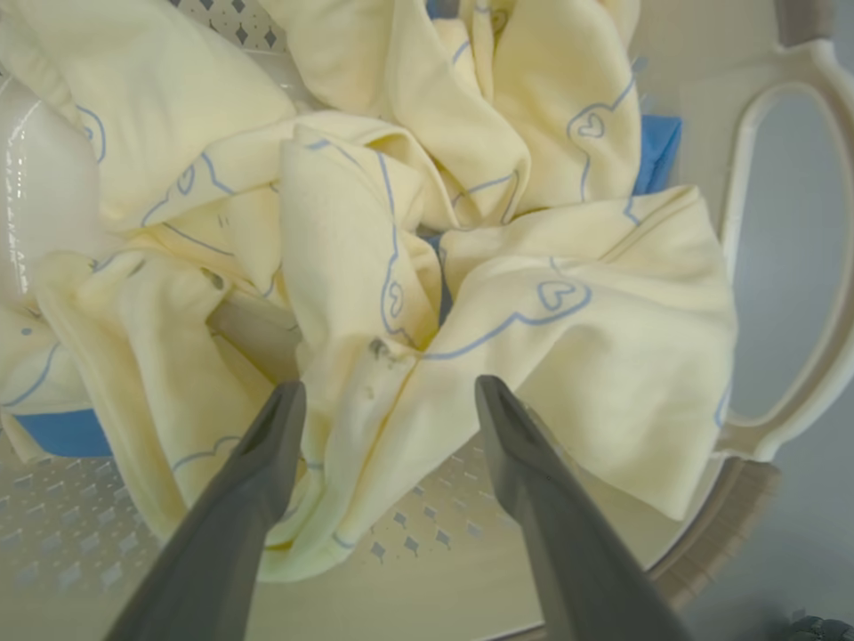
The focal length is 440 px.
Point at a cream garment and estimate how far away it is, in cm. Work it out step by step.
Location: (116, 352)
Edge pixels: (32, 290), (729, 290)
Span in pixels = 729 - 32 = 697 px
Actual span ≈ 21.4 cm
Distance from the camera = focal length × actual span / span in pixels = 440 × 21.4 / 697 = 13.5 cm
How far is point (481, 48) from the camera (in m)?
0.141
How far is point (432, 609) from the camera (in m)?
0.123
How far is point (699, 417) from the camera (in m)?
0.117
